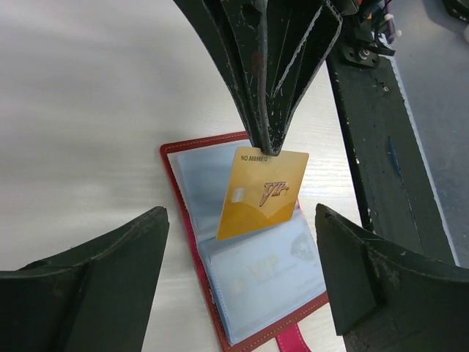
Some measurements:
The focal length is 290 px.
fingers to the thin credit card at (264, 185) forward along the gripper's pointing direction = 1.1 in
the thin credit card at (264, 185) lateral displacement from the jaws = 0.6 in right
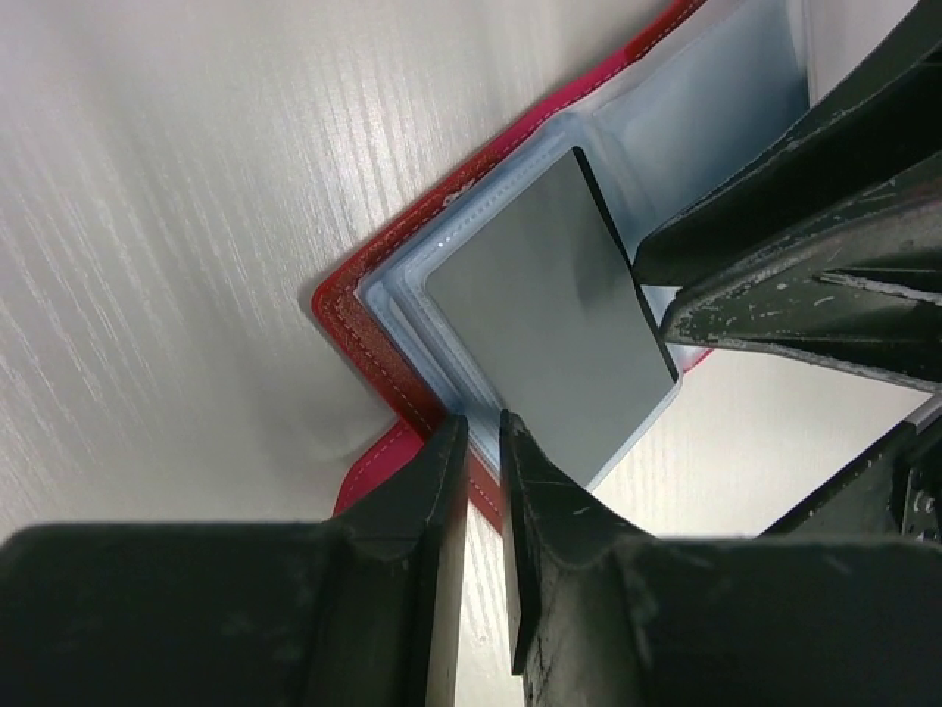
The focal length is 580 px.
fingers to the grey card forward along the gripper's pointing direction = 0.9 in
the grey card lateral displacement from the jaws = 0.5 in right
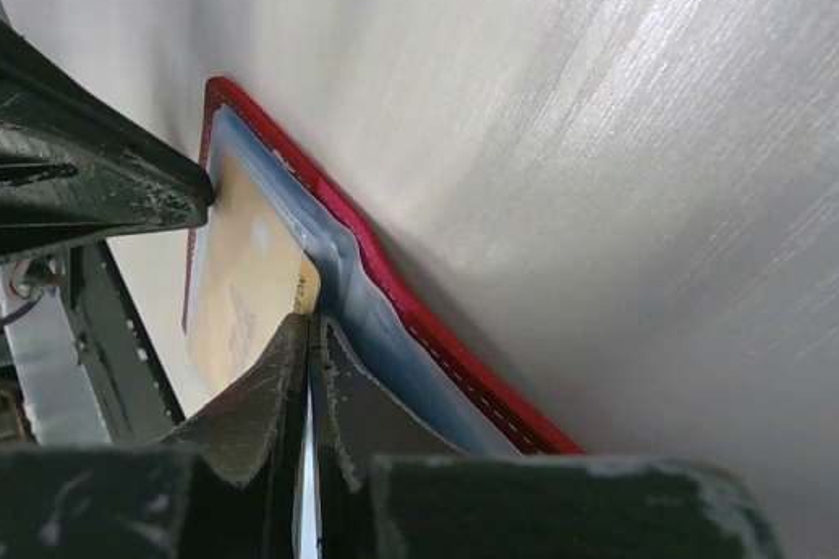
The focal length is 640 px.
fingers to the tan credit card forward along the gripper's pointing direction = 0.7 in
the tan credit card lateral displacement from the jaws = 0.6 in left
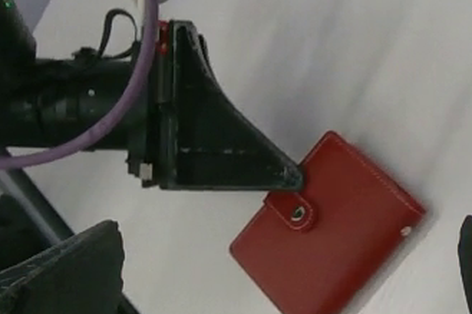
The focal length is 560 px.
fingers to the maroon card holder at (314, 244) forward along the gripper's pointing direction = 3.9 in
the maroon card holder lateral displacement from the jaws = 0.4 in right
